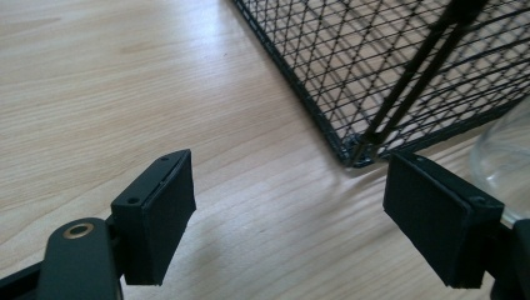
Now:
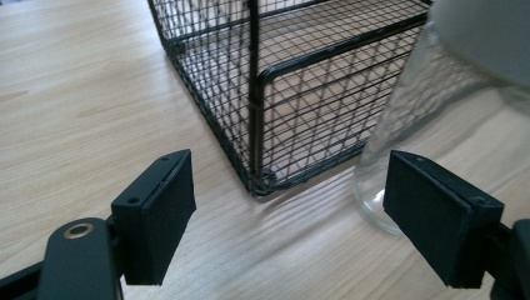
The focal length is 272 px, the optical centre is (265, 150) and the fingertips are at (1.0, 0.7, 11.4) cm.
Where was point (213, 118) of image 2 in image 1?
[287, 67]
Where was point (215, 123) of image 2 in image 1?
[290, 73]
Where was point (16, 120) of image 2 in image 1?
[48, 51]
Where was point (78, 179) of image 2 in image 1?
[123, 126]
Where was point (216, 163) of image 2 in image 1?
[294, 121]
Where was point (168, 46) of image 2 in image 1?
out of view
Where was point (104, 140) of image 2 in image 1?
[153, 83]
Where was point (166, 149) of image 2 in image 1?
[229, 100]
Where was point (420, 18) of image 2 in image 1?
out of view
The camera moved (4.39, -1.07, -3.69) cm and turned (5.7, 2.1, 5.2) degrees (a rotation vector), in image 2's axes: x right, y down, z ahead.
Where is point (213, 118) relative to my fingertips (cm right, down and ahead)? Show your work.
In image 1: (287, 67)
Lens distortion: small
Without the rotation = (287, 67) rotated by (-5.7, -2.1, -5.2) degrees = (270, 95)
Parallax in x = 270 − 213 = 57 px
Pixels from centre = 270 − 265 = 5 px
Depth = (focal length × move right − pixels from centre × move ahead) ÷ parallax = (272 × 4.39 − 5 × (-3.69)) ÷ 57 = (1194.08 − (-18.45)) ÷ 57 = 1212.53 ÷ 57 = 21.3 cm
Right of the camera = (x − centre x) × depth ÷ focal length = (213 − 265) × 21.3 ÷ 272 = -4.1 cm
Down from the camera = (y − centre y) × depth ÷ focal length = (118 − 150) × 21.3 ÷ 272 = -2.5 cm
From the fingertips = (right, down, depth) − fingertips = (-4.1, -2.5, 21.3) − (1.0, 0.7, 11.4) = (-5.1, -3.2, 9.9) cm
Would the fingertips close on that exact spot? no
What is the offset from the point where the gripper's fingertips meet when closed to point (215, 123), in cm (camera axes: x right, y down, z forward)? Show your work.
In image 1: (290, 73)
Lens distortion: small
Without the rotation = (290, 73) rotated by (-5.7, -2.1, -5.2) degrees = (274, 100)
Parallax in x = 274 − 215 = 59 px
Pixels from centre = 274 − 265 = 9 px
Depth = (focal length × move right − pixels from centre × move ahead) ÷ parallax = (272 × 4.39 − 9 × (-3.69)) ÷ 59 = (1194.08 − (-33.21)) ÷ 59 = 1227.29 ÷ 59 = 20.8 cm
Right of the camera = (x − centre x) × depth ÷ focal length = (215 − 265) × 20.8 ÷ 272 = -3.8 cm
Down from the camera = (y − centre y) × depth ÷ focal length = (123 − 150) × 20.8 ÷ 272 = -2.1 cm
From the fingertips = (right, down, depth) − fingertips = (-3.8, -2.1, 20.8) − (1.0, 0.7, 11.4) = (-4.8, -2.8, 9.4) cm
Would the fingertips close on that exact spot? no
